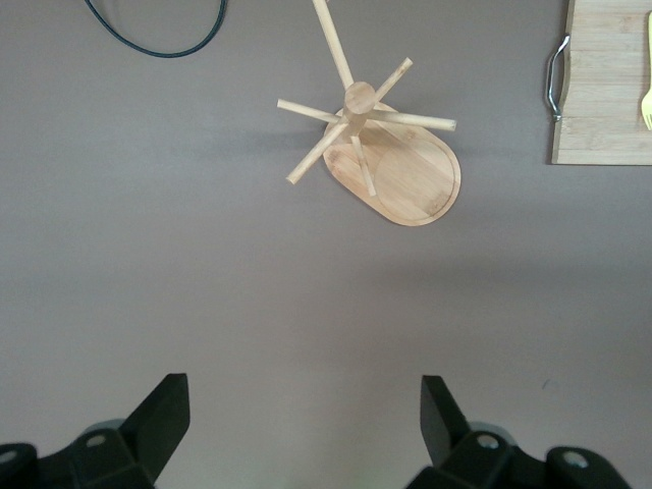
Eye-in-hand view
Depth estimate for the spot at pixel (x=32, y=249), please.
=> It's roughly 62.0 cm from the lens.
What's the z-distance of the spot at pixel (x=198, y=148) from the camera?
=> It's roughly 59.1 cm from the lens.
How far is the spot at pixel (x=75, y=448) from where the picture was taken?
=> 10.3 cm.
